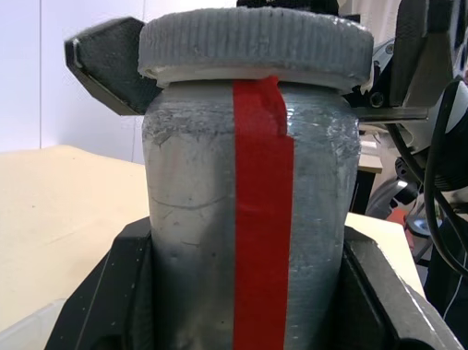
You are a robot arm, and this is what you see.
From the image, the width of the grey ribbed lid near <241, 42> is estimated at 0.01 metres.
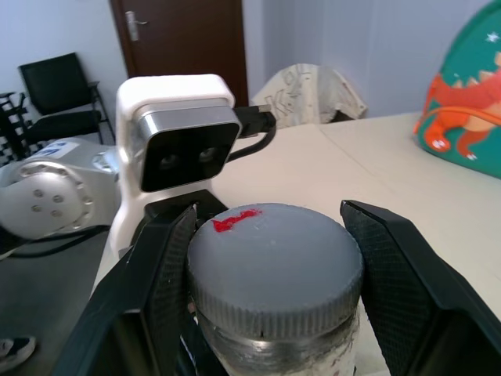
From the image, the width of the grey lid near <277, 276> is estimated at 0.04 metres.
